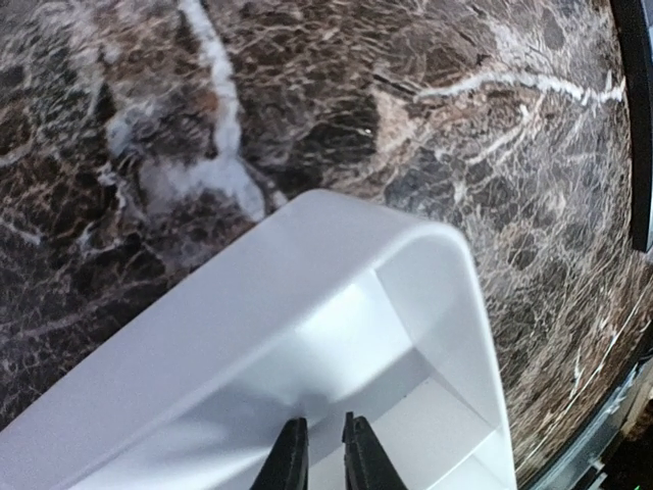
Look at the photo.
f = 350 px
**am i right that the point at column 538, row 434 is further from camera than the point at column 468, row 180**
yep

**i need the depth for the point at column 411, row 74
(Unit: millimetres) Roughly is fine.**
~76 mm

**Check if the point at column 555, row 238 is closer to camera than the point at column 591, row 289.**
yep

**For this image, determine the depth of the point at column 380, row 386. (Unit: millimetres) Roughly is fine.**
~101 mm

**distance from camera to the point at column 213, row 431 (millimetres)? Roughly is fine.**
~83 mm

